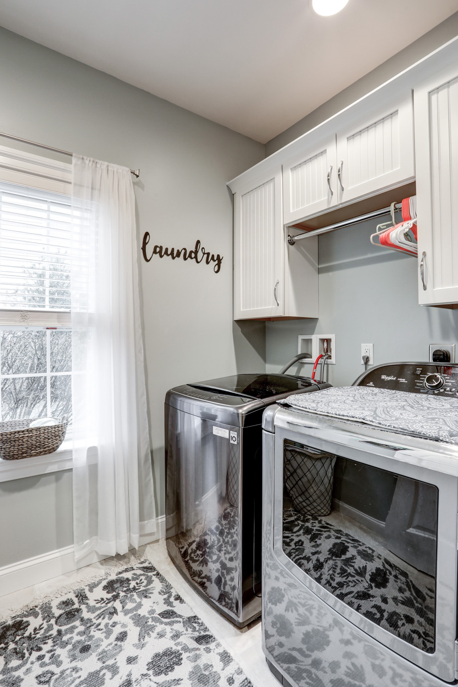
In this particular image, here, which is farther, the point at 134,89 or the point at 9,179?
the point at 134,89

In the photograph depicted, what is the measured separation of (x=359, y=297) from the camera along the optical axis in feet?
6.47

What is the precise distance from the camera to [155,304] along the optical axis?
6.90 ft

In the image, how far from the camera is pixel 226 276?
2.42 metres

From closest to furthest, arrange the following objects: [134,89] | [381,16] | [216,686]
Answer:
1. [216,686]
2. [381,16]
3. [134,89]

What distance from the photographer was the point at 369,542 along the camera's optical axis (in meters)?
0.89

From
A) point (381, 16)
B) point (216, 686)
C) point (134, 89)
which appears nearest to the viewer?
point (216, 686)

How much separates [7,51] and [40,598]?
2.56 meters

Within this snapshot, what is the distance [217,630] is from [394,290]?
1759 mm

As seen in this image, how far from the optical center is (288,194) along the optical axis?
6.57 feet

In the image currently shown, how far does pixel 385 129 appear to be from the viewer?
1.52 meters

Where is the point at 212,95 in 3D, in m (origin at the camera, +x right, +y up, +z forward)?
(-0.10, 1.49, 2.06)

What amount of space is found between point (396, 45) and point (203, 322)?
5.80 ft

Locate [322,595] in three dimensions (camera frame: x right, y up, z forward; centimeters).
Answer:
(27, -73, 101)

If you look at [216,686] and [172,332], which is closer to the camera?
[216,686]

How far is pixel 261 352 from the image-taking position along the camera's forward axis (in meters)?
2.63

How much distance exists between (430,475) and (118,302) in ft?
5.20

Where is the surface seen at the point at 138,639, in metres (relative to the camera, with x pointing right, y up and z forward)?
(-0.36, -1.17, 1.36)

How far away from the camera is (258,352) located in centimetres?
261

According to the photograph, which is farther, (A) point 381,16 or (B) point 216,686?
(A) point 381,16

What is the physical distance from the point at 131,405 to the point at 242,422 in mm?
772

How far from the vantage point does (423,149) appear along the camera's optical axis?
138 centimetres

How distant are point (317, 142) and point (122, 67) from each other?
1.12 metres
